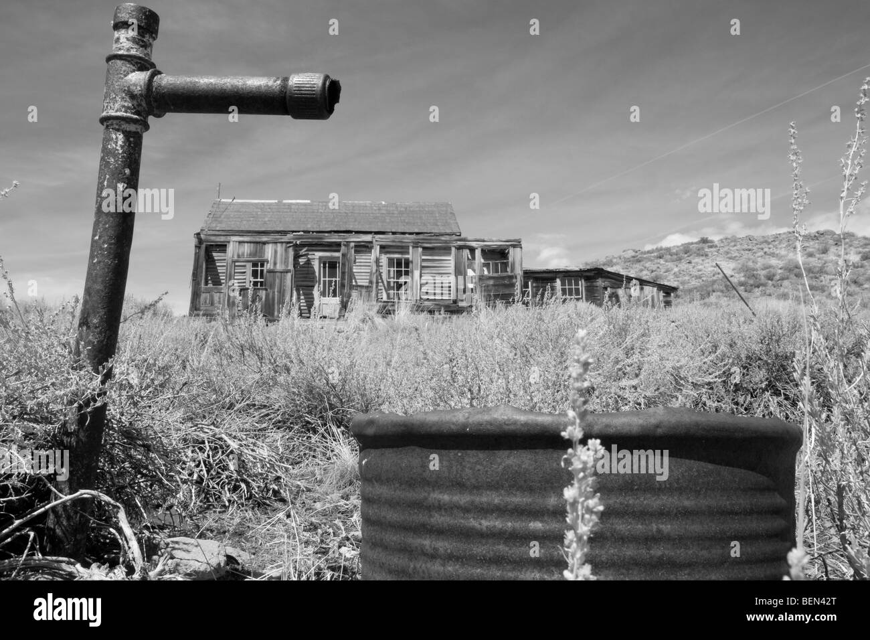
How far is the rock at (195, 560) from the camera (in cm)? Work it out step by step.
Edges: (167, 554), (226, 560)
True size ~ 23.1 cm
Size in pixels = sqrt((226 - 167)**2 + (560 - 554)**2) = 59 px
Focal length ~ 650 px
Depth = focal length * true size / size in pixels = 650 * 23.1 / 59 = 254.5 cm
